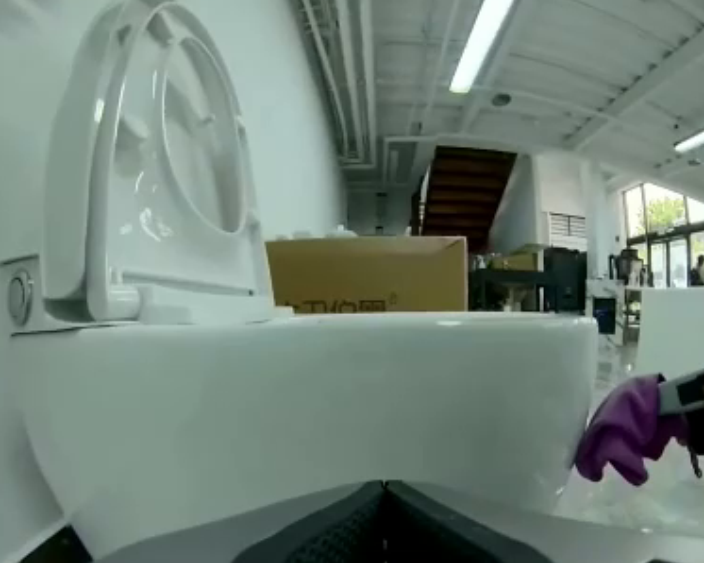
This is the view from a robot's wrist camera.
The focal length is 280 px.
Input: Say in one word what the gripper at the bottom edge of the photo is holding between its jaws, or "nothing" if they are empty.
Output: Nothing
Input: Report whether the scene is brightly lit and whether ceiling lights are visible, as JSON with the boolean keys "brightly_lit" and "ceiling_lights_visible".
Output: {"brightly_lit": true, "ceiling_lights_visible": true}
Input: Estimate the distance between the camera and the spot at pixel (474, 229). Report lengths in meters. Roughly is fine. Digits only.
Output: 4.7
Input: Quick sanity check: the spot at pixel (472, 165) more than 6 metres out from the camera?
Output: No
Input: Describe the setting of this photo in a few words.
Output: A large indoor space with white walls
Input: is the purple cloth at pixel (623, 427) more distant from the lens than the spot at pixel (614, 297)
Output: No
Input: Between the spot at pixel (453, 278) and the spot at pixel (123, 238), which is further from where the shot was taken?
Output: spot at pixel (453, 278)
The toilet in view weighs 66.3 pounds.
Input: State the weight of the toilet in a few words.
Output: 66.3 pounds
